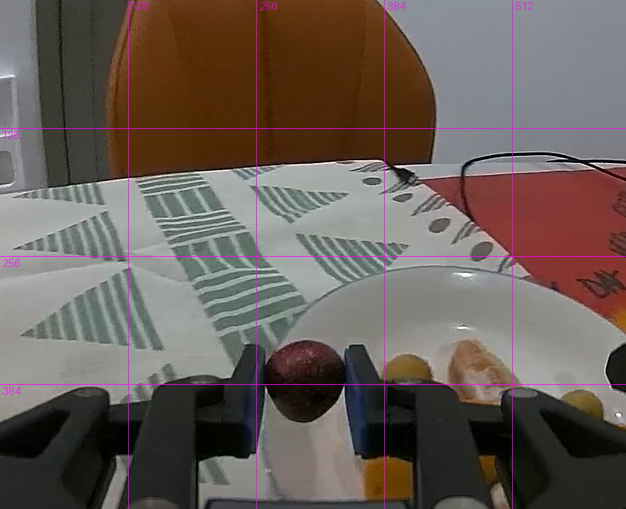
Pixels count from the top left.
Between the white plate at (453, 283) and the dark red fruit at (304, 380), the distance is 6.9 in.
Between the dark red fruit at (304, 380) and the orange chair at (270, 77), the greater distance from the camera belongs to the orange chair.
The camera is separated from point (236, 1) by 25.6 in.
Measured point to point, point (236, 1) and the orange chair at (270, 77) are 4.7 in apart.
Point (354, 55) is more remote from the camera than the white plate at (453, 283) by 17.4 in.
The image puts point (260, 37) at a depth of 26.7 in.
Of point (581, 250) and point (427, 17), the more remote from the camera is point (427, 17).
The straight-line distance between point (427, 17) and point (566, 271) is 38.2 in.
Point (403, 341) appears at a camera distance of 10.5 in.
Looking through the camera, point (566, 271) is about 15.4 in away.
